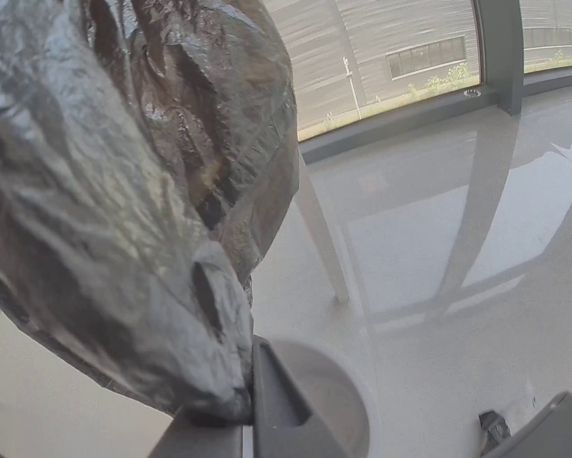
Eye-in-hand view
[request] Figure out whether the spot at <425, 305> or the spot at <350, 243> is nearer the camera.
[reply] spot at <425, 305>
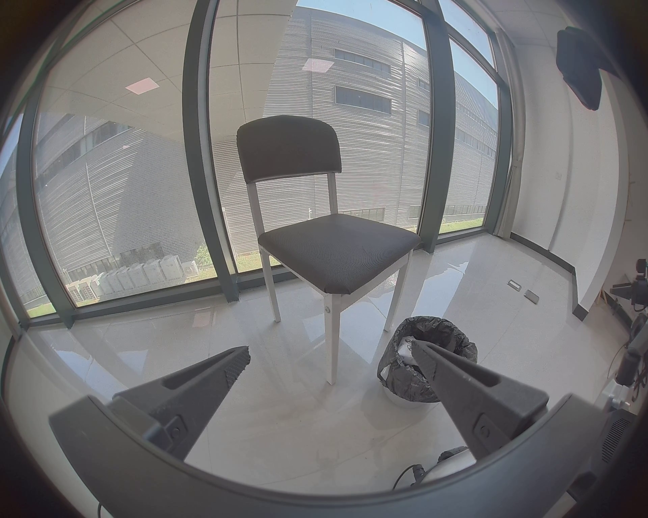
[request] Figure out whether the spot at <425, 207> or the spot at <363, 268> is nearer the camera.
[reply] spot at <363, 268>
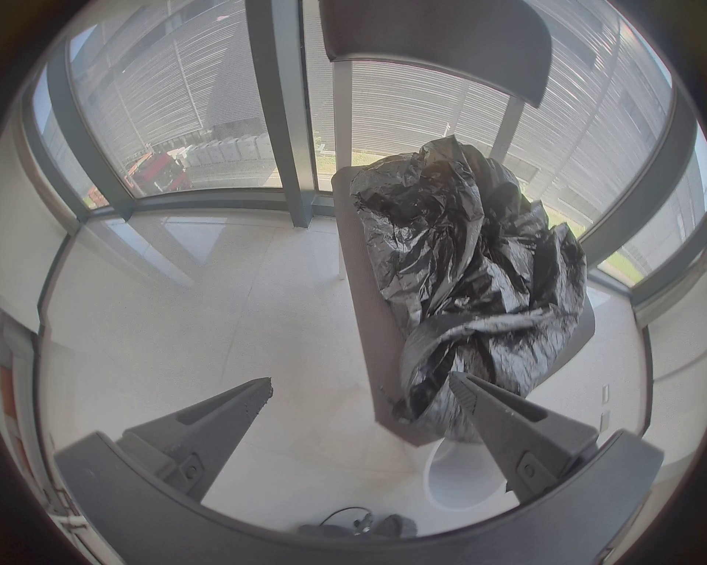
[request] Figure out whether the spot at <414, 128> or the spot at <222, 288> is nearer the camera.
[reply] spot at <414, 128>
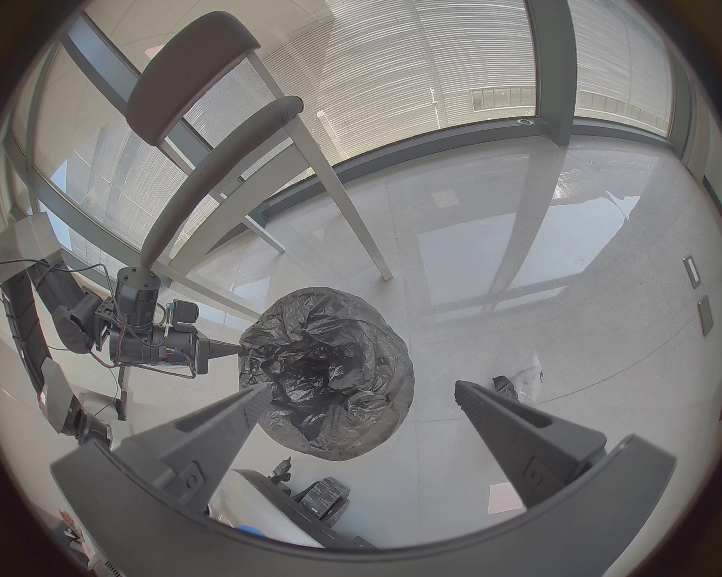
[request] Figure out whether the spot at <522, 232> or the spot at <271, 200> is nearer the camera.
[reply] spot at <522, 232>
